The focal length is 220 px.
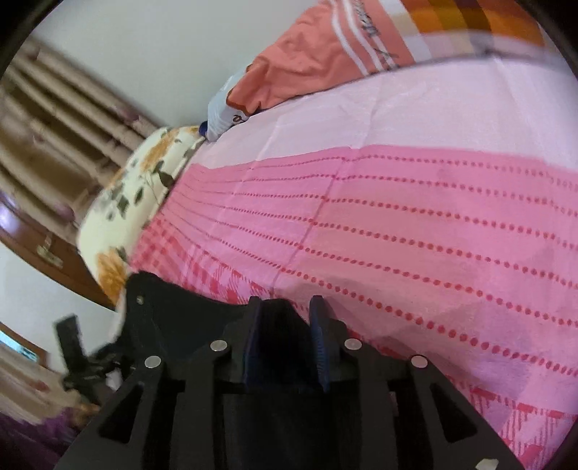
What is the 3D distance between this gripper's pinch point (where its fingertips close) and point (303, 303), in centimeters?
1.1

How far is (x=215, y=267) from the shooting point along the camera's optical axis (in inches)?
8.71

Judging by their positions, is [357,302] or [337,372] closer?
[337,372]

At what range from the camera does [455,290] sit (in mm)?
81

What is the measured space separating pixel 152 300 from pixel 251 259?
0.461 ft

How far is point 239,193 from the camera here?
266 mm

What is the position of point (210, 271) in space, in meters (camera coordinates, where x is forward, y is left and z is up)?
(0.225, 0.081, -0.028)

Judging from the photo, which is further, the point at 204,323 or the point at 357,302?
the point at 204,323

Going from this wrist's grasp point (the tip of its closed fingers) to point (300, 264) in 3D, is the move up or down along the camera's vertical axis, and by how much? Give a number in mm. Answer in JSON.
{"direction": "up", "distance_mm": 23}

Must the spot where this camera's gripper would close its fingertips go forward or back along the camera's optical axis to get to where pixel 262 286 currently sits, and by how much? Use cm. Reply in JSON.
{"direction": "forward", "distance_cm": 3.5}

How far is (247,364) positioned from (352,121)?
21.8 centimetres

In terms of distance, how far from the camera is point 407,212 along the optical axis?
116 millimetres

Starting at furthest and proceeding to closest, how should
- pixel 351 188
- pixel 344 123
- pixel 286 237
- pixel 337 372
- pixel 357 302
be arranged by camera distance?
pixel 344 123 > pixel 286 237 > pixel 351 188 > pixel 357 302 > pixel 337 372

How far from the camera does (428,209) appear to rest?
0.350 ft

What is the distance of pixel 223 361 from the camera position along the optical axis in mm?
71

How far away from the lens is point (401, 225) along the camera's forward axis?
0.377ft

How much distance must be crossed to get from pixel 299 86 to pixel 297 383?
14.55 inches

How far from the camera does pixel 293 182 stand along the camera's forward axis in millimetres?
202

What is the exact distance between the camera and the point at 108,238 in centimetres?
52.7

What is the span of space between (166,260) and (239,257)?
0.205 meters

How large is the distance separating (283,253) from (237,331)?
0.086m

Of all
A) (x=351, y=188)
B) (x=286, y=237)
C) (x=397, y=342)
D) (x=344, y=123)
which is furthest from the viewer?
(x=344, y=123)

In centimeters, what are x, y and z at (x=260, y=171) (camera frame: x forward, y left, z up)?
(25.9, 3.2, 9.0)

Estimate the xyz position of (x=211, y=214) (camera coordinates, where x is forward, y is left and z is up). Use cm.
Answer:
(29.6, 10.5, 4.3)

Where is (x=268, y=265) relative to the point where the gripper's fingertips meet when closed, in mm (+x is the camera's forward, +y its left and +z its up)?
(42, 15, 21)

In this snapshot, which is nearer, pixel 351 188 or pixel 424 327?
pixel 424 327

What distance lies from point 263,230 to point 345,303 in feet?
0.348
